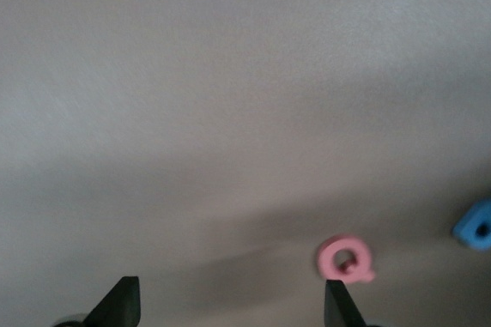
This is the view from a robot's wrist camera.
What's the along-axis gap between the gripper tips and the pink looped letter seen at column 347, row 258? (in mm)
Roughly 57 mm ahead of the tips.
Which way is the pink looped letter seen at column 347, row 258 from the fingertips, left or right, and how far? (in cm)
About 7.3 cm to the right, I think.
